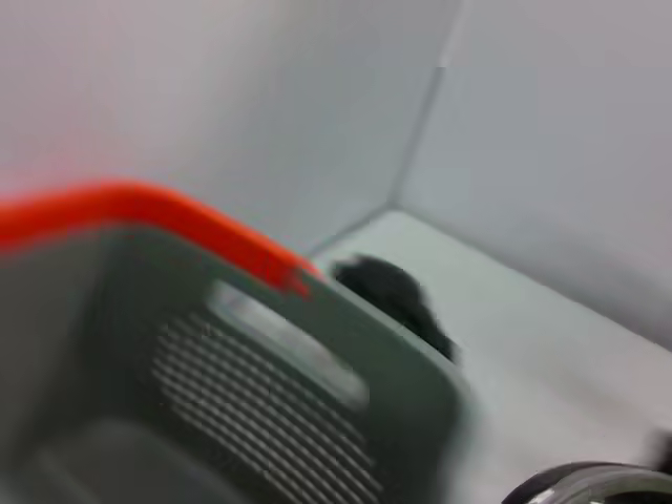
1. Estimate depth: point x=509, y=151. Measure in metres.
0.814 metres.
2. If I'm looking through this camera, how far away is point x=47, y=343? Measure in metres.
0.420 metres.
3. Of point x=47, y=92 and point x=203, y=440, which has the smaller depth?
Point x=47, y=92.
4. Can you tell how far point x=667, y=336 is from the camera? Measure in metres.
0.803 metres.
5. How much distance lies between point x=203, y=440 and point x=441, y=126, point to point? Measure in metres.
0.549 metres.
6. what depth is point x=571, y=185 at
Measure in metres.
0.794 metres.
